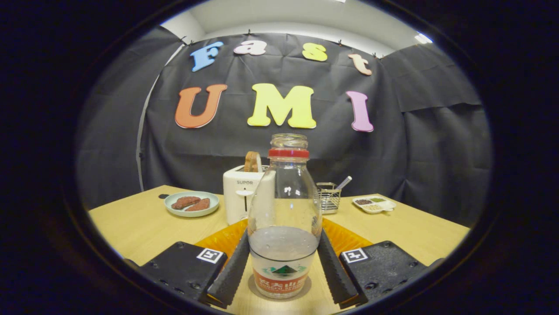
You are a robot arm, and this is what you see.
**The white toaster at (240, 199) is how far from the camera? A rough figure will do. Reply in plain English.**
The white toaster at (240, 199) sits about 279 millimetres away.

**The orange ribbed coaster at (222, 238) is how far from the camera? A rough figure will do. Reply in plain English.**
The orange ribbed coaster at (222, 238) sits about 89 millimetres away.

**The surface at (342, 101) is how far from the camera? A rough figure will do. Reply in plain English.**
The surface at (342, 101) sits about 704 millimetres away.

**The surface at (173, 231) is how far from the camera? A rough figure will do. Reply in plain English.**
The surface at (173, 231) sits about 224 millimetres away.

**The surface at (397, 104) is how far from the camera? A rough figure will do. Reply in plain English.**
The surface at (397, 104) sits about 738 millimetres away.

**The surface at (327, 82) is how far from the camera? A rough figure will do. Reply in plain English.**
The surface at (327, 82) sits about 705 millimetres away.

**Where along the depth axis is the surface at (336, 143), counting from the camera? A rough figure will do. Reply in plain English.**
About 692 millimetres from the camera.

